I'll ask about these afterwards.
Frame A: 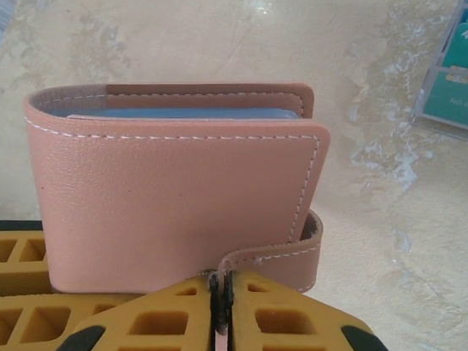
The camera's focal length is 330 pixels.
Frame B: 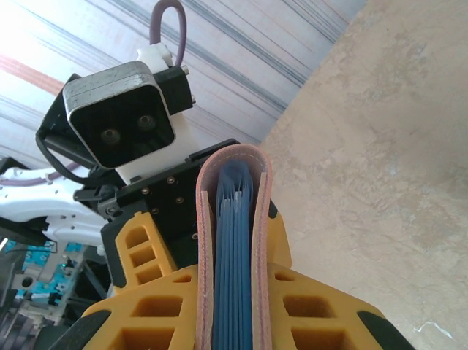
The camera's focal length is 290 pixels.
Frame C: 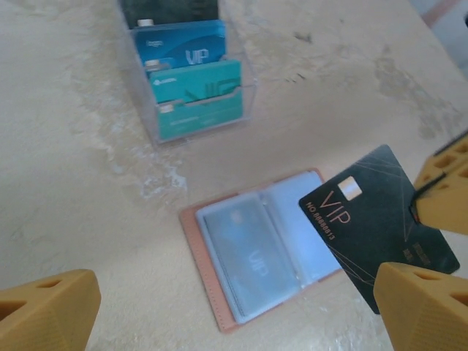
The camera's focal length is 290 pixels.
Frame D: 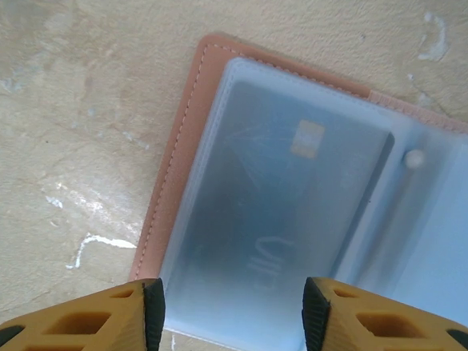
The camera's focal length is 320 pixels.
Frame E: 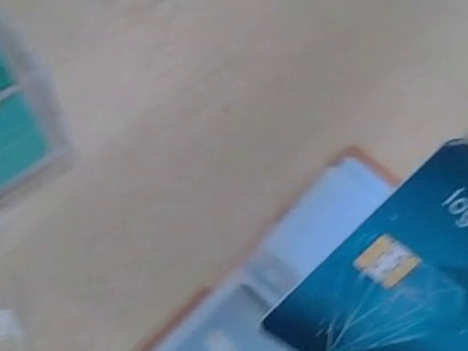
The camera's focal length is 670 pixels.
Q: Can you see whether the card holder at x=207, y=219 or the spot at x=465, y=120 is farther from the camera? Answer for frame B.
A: The more distant is the spot at x=465, y=120.
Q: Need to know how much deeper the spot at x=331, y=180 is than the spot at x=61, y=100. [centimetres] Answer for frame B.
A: Just about 23.9 cm.
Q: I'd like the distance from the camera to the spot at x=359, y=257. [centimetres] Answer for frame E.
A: About 13.0 cm from the camera.
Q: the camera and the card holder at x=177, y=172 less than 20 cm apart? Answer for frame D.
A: yes
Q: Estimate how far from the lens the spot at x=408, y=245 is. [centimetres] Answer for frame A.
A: Looks like 21.1 cm.
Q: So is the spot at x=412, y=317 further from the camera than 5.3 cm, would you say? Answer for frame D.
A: yes
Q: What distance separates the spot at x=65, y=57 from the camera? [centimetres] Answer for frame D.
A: About 10.9 cm from the camera.
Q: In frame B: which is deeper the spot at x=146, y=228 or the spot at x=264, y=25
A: The spot at x=264, y=25, I'd say.
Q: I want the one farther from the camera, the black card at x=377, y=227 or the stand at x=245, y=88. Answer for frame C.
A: The stand is the farther one.
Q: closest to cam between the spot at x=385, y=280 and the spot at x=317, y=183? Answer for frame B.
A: Looks like the spot at x=385, y=280.
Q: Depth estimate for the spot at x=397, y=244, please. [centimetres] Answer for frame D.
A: That's 11.1 cm.
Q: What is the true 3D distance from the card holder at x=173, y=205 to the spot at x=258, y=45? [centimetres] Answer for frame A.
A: Best guess: 23.6 cm.
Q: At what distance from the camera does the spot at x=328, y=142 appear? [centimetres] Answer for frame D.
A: That's 10.9 cm.
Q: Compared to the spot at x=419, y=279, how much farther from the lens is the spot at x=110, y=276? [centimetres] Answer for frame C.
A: It's 13.5 cm deeper.
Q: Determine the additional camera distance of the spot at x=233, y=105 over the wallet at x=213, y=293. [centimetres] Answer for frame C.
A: The spot at x=233, y=105 sits 5.0 cm further back.
